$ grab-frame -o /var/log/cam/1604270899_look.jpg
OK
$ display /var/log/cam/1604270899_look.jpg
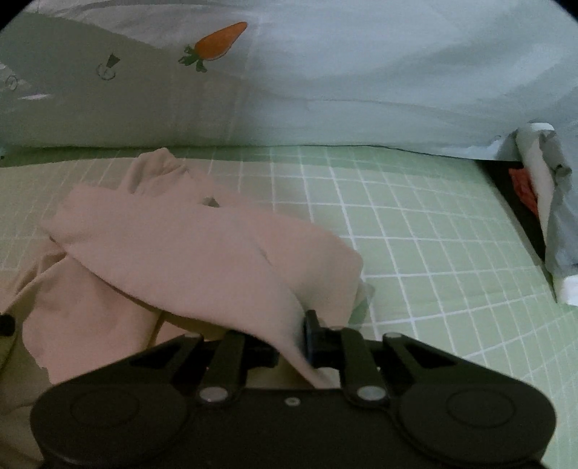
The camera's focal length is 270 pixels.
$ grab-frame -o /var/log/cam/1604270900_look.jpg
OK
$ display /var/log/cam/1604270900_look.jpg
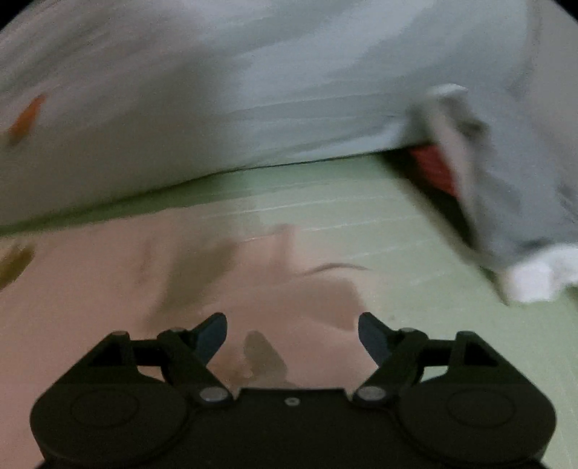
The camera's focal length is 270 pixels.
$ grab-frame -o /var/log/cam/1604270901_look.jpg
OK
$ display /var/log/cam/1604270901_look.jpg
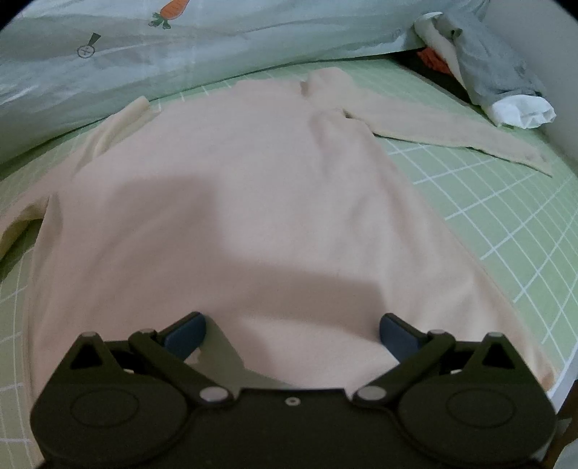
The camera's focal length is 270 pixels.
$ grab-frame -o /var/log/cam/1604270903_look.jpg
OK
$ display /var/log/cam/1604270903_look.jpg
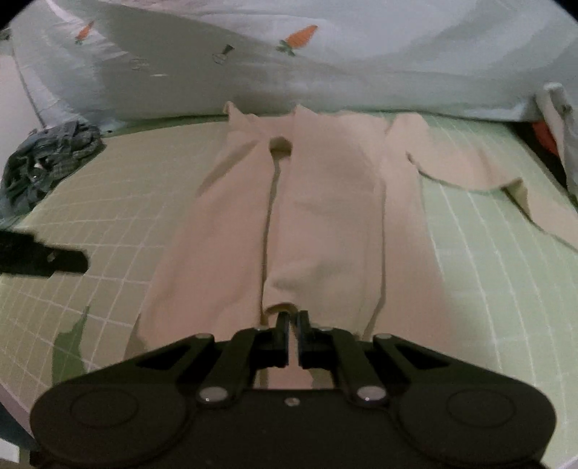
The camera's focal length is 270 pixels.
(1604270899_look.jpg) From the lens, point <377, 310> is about 21cm away.
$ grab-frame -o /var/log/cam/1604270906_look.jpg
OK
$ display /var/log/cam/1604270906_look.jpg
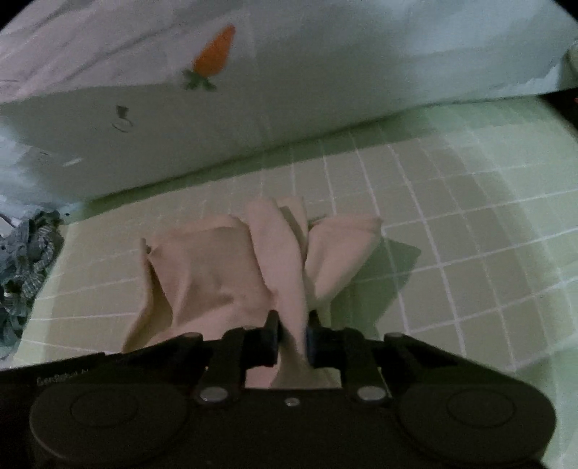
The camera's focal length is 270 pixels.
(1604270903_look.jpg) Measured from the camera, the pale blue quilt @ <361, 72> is 36cm away.
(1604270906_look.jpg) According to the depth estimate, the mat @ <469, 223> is 19cm from the camera.
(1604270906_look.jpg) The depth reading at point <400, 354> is 7cm.
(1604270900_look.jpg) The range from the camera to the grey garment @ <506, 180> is 21cm.
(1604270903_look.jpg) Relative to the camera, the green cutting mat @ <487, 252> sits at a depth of 21cm.
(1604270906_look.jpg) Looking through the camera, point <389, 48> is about 23cm away.
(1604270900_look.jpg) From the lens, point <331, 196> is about 33cm away.
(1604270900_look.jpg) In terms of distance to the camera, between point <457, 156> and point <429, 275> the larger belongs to point <457, 156>.
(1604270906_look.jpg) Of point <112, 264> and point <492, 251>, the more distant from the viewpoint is point <112, 264>.
